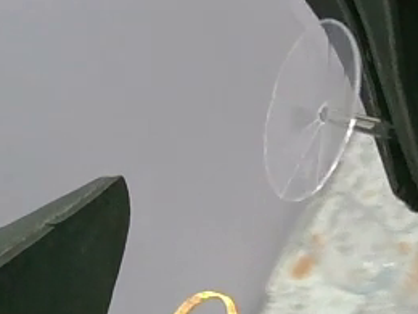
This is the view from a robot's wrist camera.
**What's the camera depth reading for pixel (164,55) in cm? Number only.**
83.8

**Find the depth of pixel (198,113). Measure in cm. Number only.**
86.6

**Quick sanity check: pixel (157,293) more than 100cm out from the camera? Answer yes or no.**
no

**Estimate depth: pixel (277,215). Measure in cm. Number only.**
93.7

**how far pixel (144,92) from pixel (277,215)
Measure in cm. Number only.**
27.3

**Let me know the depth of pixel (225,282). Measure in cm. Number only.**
88.2

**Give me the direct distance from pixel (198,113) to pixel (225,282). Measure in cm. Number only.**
23.3

